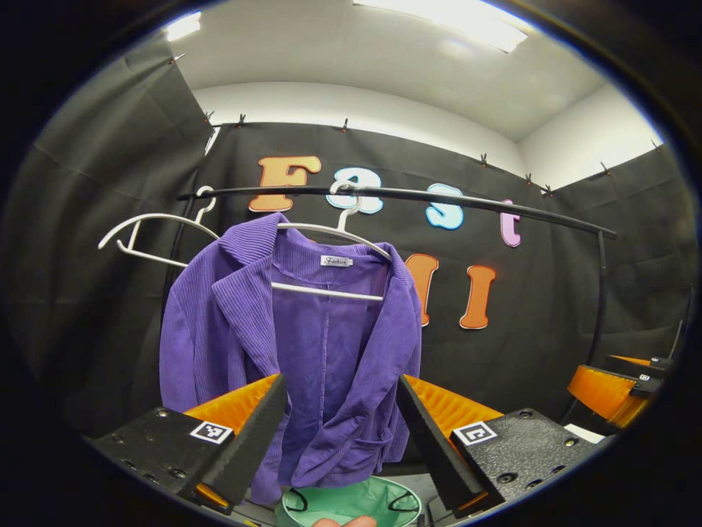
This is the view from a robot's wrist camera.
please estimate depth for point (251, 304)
About 0.243 m
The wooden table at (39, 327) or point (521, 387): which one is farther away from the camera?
Not found
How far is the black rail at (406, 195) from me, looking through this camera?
About 0.343 m
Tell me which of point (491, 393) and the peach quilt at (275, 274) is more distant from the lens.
Not visible
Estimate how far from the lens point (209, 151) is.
About 1.017 m
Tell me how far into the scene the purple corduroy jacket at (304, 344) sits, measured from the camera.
About 0.339 m
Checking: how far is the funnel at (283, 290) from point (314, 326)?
Can't see any funnel
